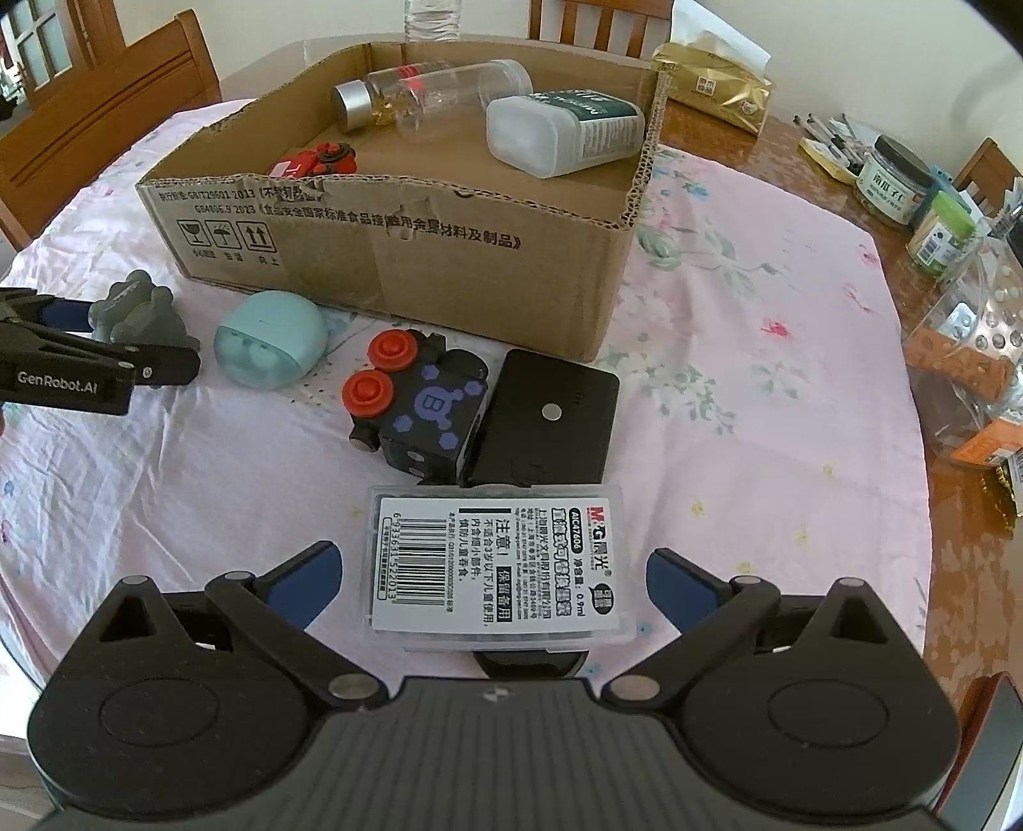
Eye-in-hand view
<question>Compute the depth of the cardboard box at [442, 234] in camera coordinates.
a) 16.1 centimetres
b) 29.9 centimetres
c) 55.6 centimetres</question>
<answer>a</answer>
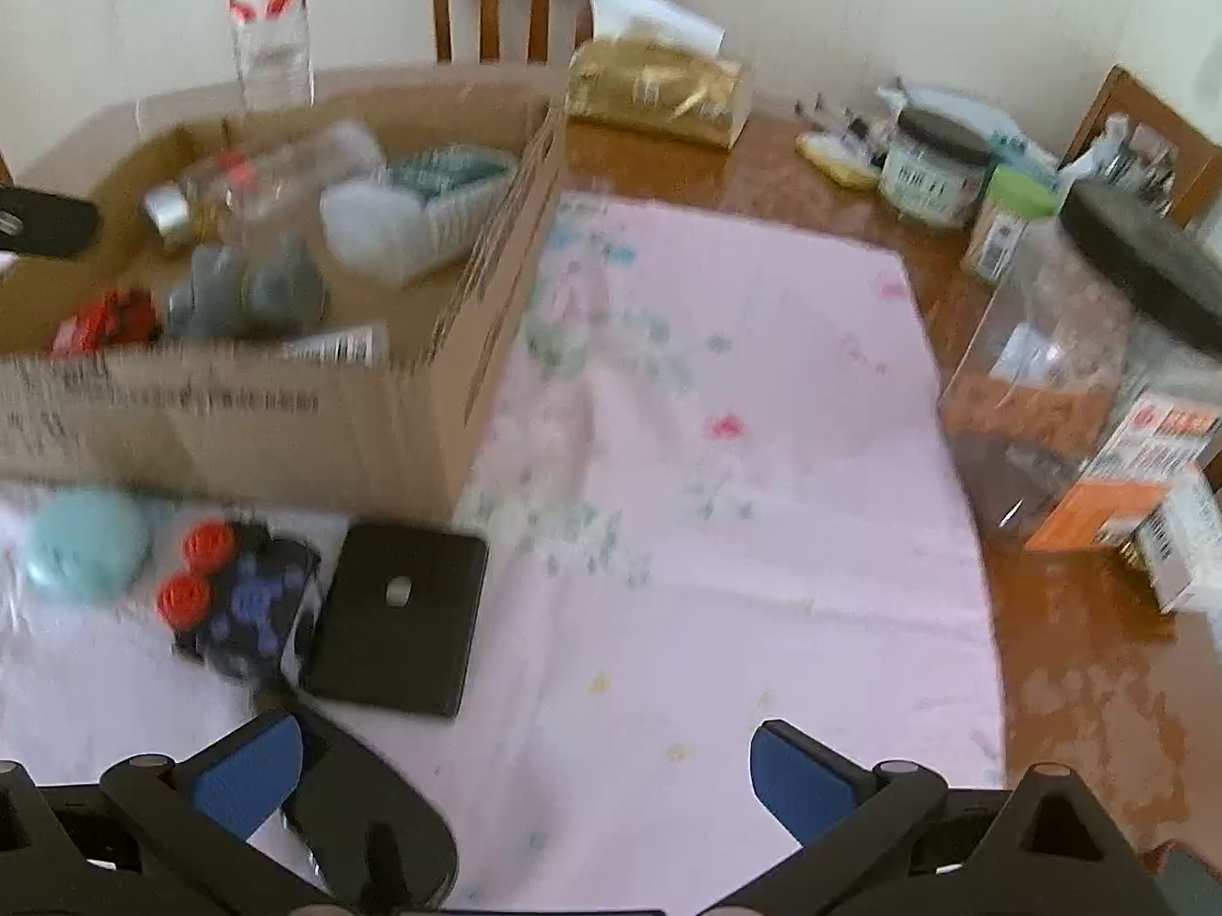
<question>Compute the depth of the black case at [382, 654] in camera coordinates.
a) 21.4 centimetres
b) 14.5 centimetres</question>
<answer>a</answer>
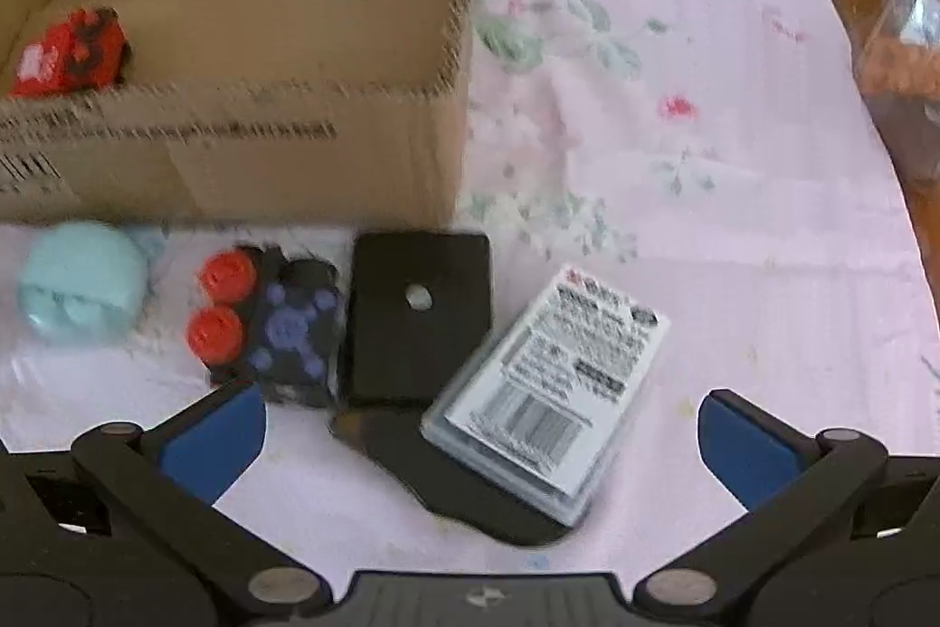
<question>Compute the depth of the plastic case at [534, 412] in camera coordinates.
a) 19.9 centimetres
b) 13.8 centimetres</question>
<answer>a</answer>
